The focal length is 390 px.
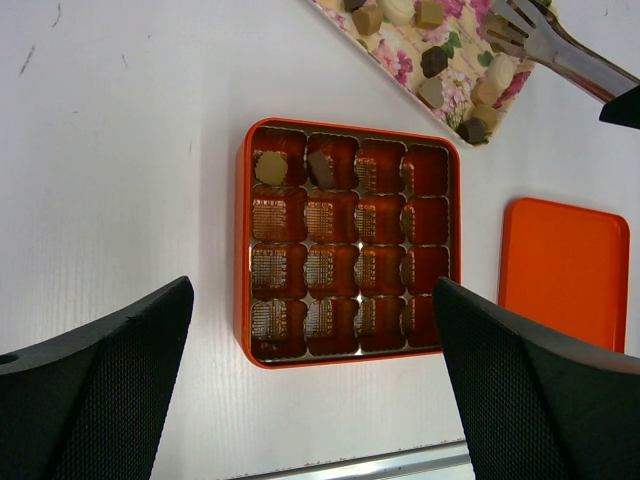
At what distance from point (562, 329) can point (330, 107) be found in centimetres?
35.2

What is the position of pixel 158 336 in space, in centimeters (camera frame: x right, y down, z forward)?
(-4.9, 2.8, 11.7)

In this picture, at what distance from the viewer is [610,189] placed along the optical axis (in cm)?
47.2

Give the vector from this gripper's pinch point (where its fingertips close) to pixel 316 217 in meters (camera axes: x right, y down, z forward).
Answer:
(0.000, -0.039, 0.181)

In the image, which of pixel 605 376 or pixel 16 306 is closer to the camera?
pixel 605 376

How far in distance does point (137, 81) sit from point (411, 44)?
0.254 m

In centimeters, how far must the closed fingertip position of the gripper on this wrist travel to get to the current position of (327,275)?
18.5

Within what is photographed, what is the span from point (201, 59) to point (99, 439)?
12.05 inches

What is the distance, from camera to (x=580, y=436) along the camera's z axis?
0.068 m

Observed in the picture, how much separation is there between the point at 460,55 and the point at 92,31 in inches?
13.21

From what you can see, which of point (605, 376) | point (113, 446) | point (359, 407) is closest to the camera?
point (605, 376)

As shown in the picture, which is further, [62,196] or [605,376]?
[62,196]

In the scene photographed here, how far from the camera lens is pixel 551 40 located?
1.005ft

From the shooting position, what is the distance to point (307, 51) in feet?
1.145

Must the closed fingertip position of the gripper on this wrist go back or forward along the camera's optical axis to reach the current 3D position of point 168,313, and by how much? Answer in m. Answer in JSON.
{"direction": "back", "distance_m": 0.024}

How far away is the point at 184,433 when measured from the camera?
30.6 centimetres

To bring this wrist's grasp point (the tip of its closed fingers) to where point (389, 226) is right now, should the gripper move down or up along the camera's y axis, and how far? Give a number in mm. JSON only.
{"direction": "up", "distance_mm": 32}

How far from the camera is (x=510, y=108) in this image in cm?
42.5

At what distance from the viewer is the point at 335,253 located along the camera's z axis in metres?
0.335

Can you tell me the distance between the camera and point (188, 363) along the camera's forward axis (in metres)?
0.309

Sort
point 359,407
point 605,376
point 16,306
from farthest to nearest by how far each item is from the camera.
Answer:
point 359,407 → point 16,306 → point 605,376

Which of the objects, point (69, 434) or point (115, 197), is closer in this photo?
point (69, 434)

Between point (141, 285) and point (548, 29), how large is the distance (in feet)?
1.239

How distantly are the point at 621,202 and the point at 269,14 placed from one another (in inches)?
18.18

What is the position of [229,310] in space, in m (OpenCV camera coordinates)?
(-0.074, 0.056, 0.321)

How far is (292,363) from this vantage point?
28.4cm

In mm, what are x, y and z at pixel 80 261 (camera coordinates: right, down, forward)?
(-176, 14, 286)
